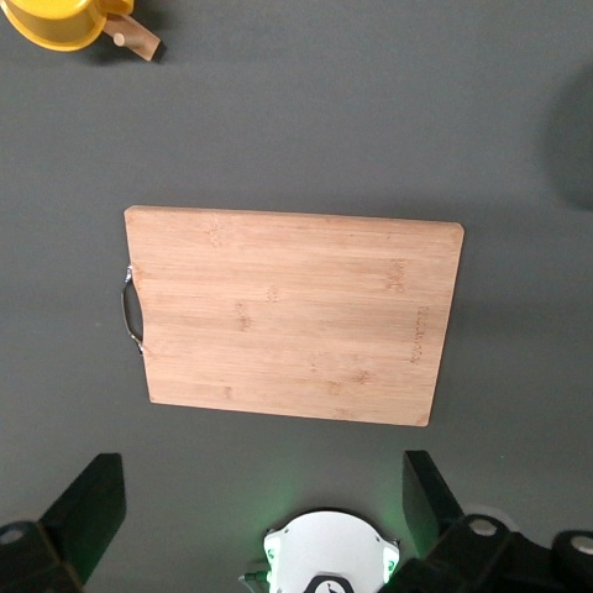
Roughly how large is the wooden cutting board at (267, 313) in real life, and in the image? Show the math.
Real size ≈ 32.5 cm
Opposite edges: (140, 306), (446, 325)
Size in pixels = √((446 − 140)² + (325 − 306)²) = 307 px
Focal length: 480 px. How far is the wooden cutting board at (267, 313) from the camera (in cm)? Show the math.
Depth = focal length × real size ÷ size in pixels = 480 × 32.5 ÷ 307 = 50.8 cm
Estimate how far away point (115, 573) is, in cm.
74.6
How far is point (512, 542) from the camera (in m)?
0.101
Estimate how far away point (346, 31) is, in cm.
39.8
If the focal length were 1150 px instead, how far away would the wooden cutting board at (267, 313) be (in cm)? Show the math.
Depth = focal length × real size ÷ size in pixels = 1150 × 32.5 ÷ 307 = 121.7 cm
